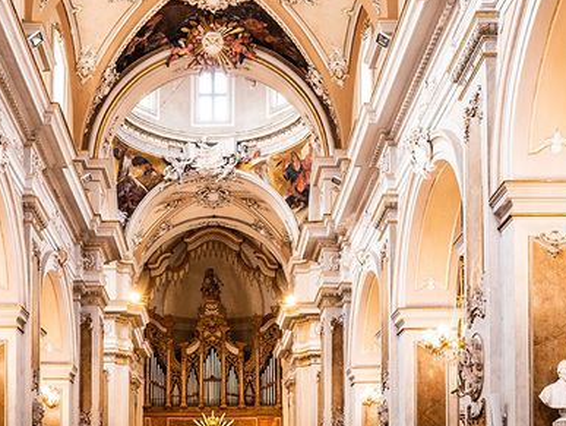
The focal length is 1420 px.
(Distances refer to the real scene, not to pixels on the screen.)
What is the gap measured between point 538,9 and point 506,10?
103cm

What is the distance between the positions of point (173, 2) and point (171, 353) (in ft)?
78.3

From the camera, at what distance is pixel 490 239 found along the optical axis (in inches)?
503

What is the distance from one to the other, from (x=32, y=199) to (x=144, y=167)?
15118 mm

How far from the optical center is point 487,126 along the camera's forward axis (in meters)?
12.9

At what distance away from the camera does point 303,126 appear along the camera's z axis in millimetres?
33231

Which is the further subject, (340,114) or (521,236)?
(340,114)

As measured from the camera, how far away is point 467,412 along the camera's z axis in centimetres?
1375

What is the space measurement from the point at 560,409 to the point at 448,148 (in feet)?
15.7

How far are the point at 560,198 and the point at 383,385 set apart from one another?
8.91 meters

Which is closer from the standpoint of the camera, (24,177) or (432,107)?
(432,107)

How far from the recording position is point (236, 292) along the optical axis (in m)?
48.1

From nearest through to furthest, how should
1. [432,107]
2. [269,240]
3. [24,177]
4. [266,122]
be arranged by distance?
[432,107]
[24,177]
[266,122]
[269,240]

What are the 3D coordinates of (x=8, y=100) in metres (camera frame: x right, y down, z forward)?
(-3.55, -1.46, 18.21)

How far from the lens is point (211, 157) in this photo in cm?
3509

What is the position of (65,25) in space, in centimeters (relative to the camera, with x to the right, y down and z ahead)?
(-365, -314, 2366)

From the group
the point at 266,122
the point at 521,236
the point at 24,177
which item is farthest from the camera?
the point at 266,122

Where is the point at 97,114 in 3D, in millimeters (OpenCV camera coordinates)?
(-3439, -1816, 26182)

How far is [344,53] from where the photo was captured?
2489 cm

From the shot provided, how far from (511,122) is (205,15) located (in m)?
14.4

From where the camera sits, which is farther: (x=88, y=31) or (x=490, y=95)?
(x=88, y=31)

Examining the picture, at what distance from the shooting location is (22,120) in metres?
19.5

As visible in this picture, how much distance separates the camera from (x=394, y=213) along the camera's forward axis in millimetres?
19883
